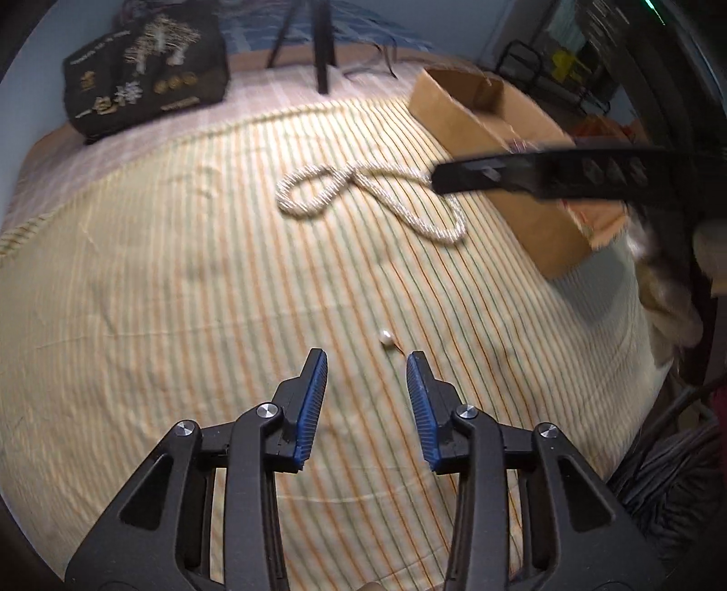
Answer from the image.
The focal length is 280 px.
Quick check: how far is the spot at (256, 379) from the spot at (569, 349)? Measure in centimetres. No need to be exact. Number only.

25

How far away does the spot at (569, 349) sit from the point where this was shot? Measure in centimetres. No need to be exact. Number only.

19

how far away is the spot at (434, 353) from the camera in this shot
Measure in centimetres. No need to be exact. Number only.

17

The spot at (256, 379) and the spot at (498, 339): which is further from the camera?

spot at (498, 339)

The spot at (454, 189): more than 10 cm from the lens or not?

yes

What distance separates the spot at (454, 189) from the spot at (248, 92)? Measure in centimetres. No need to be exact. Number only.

31

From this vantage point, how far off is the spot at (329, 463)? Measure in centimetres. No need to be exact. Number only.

13

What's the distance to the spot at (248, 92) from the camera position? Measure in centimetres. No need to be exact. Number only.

27

